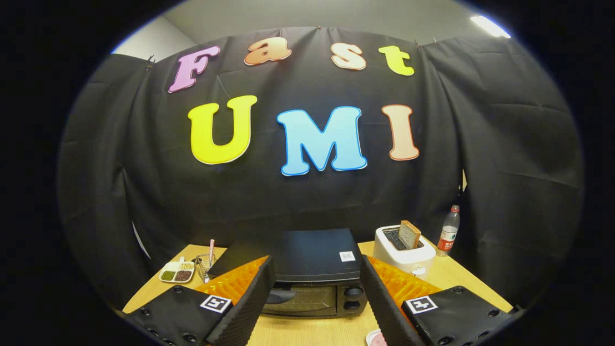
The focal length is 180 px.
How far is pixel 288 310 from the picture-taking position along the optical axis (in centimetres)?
26.3

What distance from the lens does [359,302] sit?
0.841 ft

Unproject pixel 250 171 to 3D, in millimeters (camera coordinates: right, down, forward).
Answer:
(-224, -10, 681)

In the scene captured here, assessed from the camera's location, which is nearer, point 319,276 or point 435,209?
point 319,276

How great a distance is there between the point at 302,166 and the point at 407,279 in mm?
632

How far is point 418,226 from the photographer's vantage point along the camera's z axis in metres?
0.757

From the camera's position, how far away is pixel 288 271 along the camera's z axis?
29.2 cm

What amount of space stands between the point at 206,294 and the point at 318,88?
2.632 feet

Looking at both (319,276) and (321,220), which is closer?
(319,276)

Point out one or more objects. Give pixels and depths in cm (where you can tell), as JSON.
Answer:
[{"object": "black toaster oven", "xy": [313, 276], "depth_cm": 27.2}, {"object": "wooden table", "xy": [307, 345]}, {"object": "white slot toaster", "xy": [405, 255], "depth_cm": 33.2}, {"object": "plastic bottle", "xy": [449, 231], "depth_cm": 46.6}, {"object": "small wire basket", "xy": [205, 264]}]

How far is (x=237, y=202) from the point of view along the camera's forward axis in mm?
681

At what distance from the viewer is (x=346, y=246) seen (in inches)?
14.88

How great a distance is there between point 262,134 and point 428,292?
0.713m

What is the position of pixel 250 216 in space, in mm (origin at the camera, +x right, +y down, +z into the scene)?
(-237, 199, 689)

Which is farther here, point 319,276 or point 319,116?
point 319,116

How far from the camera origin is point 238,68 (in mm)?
650

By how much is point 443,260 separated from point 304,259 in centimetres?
56.6

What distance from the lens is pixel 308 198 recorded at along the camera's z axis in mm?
708
